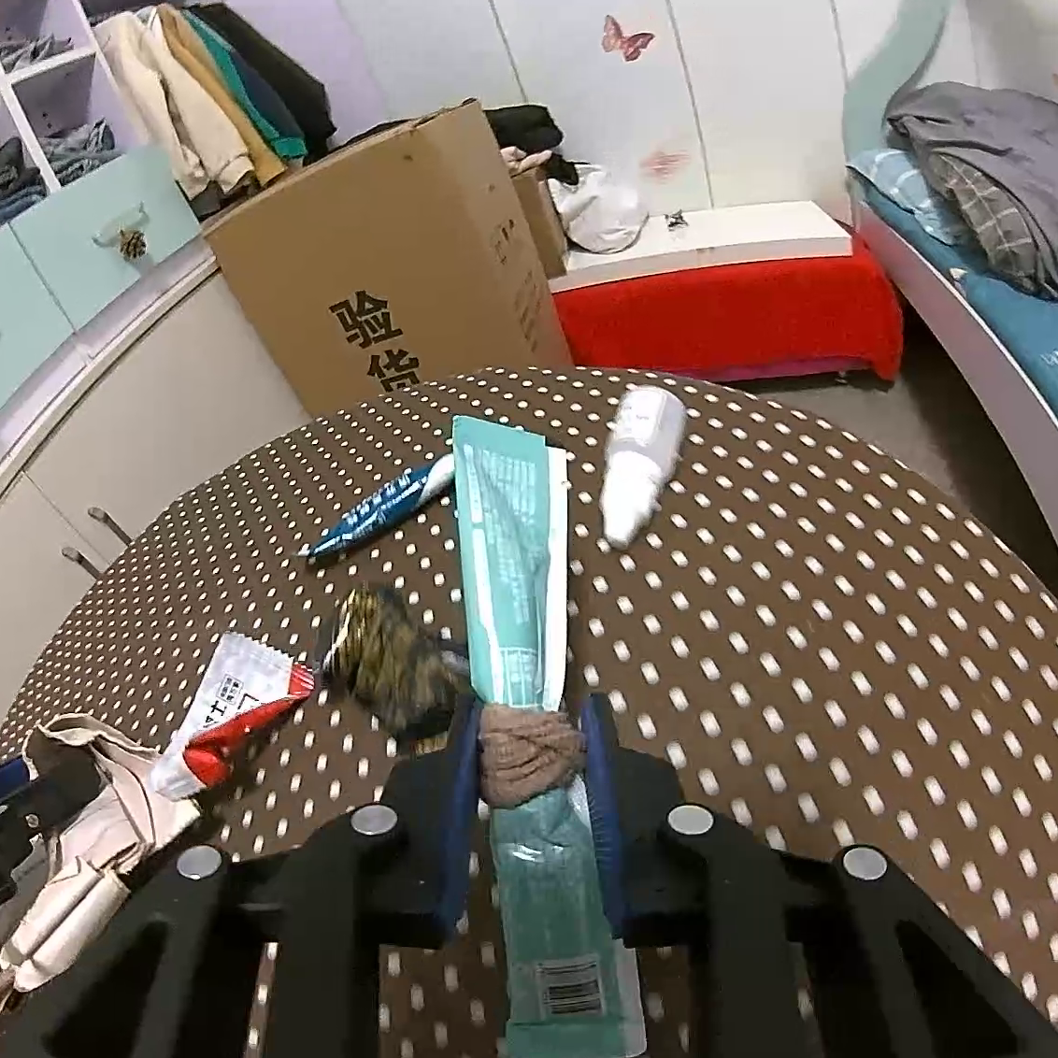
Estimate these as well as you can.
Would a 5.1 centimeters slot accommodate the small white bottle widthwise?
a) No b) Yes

b

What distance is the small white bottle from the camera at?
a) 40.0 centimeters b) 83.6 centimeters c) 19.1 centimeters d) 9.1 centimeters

c

